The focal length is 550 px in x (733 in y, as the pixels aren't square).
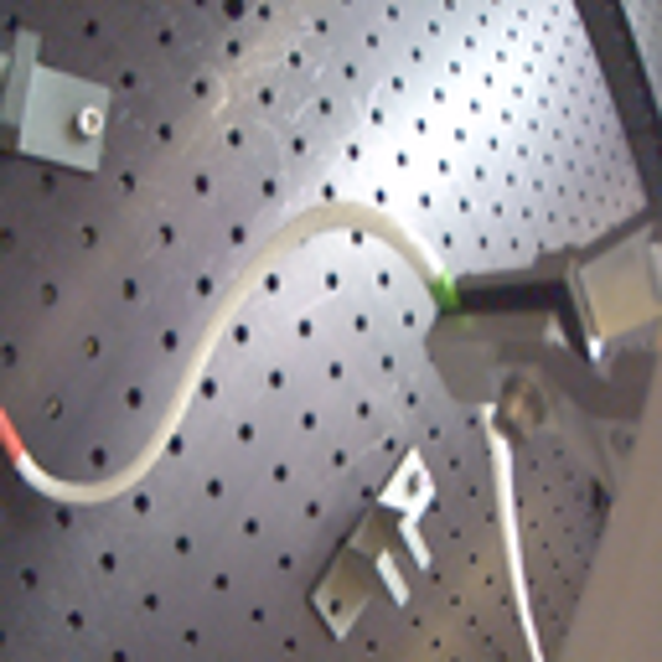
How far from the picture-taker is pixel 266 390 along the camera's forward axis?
259 millimetres

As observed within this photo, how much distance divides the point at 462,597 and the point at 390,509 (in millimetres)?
104

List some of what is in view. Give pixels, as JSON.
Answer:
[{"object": "cable", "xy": [266, 250]}]

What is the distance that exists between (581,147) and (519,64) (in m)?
0.097

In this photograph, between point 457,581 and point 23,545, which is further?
point 457,581

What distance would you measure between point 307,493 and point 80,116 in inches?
6.82

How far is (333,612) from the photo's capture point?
0.921 ft

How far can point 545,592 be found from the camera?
0.404 meters

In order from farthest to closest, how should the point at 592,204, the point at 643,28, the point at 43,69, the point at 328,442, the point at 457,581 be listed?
the point at 643,28 > the point at 592,204 > the point at 457,581 > the point at 328,442 > the point at 43,69

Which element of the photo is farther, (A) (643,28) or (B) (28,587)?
(A) (643,28)

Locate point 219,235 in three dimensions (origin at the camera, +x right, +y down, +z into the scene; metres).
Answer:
(-0.053, -0.034, 0.244)

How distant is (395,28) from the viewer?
0.306 m

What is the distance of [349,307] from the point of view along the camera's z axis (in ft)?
0.942

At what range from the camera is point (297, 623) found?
0.270 meters

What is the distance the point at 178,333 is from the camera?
0.234 metres

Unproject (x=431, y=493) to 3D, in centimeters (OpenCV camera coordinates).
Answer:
(5.8, 7.2, 32.1)

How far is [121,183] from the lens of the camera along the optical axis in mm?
227

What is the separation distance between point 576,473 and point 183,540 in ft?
1.083
